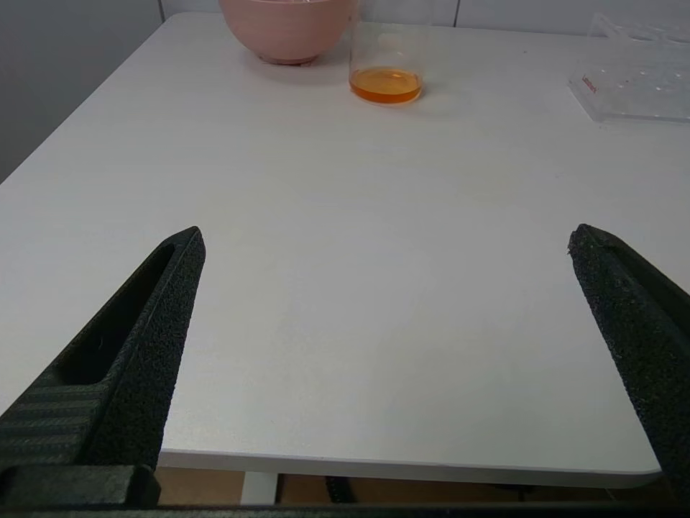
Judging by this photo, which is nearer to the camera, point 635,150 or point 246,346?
point 246,346

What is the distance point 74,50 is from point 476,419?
768mm

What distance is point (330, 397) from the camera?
23.3cm

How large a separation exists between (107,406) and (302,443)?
0.158 meters

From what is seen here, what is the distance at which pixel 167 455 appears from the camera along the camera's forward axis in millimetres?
214

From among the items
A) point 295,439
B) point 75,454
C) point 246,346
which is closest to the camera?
point 75,454

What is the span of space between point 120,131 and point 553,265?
0.366 meters

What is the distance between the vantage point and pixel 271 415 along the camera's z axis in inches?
8.88

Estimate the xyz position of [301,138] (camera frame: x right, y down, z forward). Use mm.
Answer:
(-37, -105, 403)

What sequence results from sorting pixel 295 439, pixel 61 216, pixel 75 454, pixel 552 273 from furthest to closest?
pixel 61 216 > pixel 552 273 > pixel 295 439 > pixel 75 454

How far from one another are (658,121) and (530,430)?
0.380 m

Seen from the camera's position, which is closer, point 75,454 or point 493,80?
point 75,454

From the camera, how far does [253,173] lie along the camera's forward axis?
1.197 ft

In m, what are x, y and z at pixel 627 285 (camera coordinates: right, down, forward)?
(0.059, 0.006, 0.095)

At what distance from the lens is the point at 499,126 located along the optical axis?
427 mm

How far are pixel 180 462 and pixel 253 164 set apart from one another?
232 mm

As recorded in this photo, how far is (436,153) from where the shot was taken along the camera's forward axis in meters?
0.392

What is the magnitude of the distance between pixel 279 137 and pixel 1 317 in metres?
0.240

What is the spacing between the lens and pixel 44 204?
334 millimetres

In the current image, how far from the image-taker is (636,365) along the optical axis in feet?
0.296

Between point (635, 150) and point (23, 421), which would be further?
point (635, 150)

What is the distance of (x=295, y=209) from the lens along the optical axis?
1.103 feet

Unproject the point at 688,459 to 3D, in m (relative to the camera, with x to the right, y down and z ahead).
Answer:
(0.056, 0.033, 0.074)
